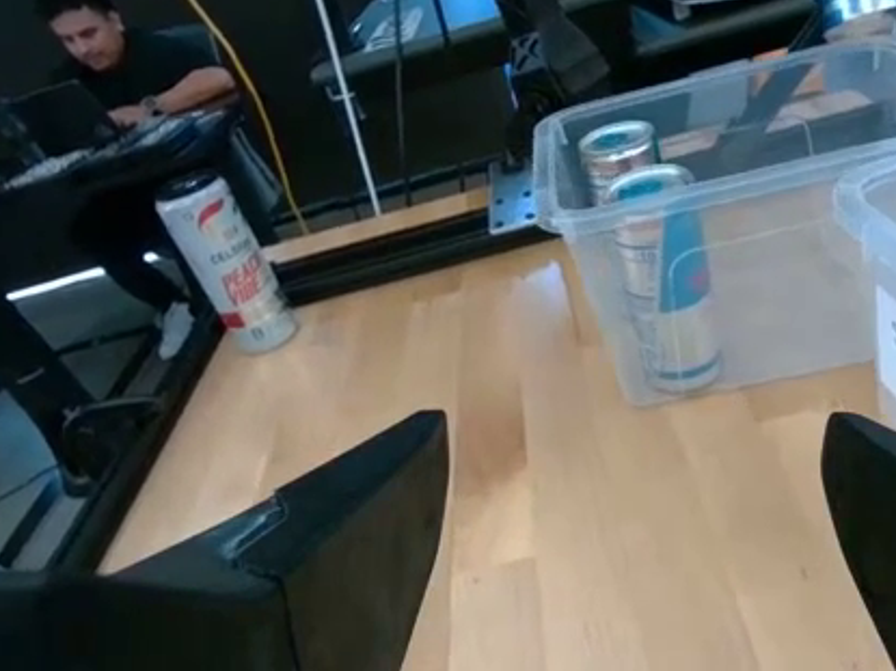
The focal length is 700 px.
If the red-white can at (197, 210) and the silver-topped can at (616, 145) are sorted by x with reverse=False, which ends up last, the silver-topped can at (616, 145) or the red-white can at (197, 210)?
the silver-topped can
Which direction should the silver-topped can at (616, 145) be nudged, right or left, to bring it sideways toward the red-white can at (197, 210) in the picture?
left
